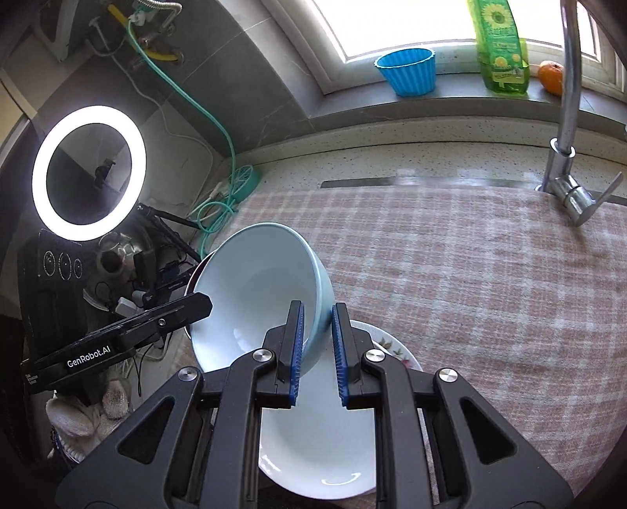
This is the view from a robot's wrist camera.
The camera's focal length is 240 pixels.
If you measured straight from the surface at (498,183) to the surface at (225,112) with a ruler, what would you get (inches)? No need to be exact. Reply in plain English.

Straight line: 24 inches.

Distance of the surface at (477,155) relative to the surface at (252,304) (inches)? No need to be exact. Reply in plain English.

Approximately 16 inches.

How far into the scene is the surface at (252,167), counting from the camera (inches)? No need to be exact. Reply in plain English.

It's 23 inches away.

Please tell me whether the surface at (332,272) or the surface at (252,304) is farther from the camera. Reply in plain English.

It's the surface at (332,272).

